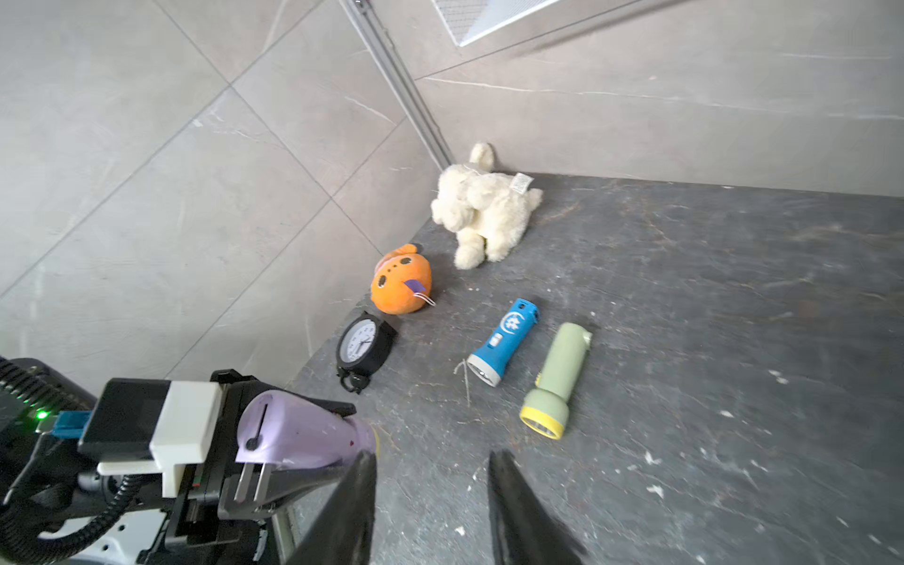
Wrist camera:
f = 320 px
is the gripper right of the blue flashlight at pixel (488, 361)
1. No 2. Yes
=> 1. No
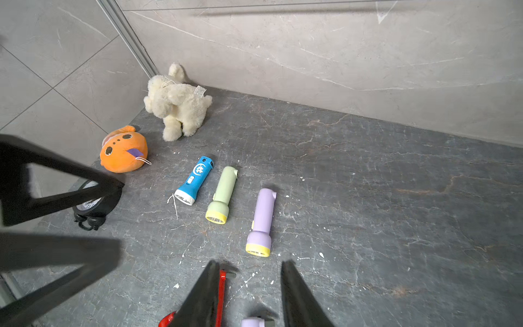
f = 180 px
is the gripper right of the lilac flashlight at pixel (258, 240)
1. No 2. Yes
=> 1. No
